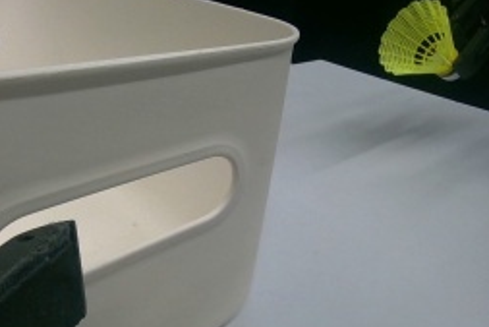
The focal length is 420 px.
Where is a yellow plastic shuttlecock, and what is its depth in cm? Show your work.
Position in the image: (418, 49)
Edges: (384, 35), (451, 38)
Apparent span = sqrt((451 - 384)^2 + (38 - 35)^2) = 67 px
Physical span: about 5.7 cm
Distance from the camera = focal length * physical span / apparent span = 420 * 5.7 / 67 = 35.7 cm
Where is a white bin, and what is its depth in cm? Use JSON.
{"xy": [124, 88], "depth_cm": 11.5}
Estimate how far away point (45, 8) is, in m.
0.29
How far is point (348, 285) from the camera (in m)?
0.26
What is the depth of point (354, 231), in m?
0.31
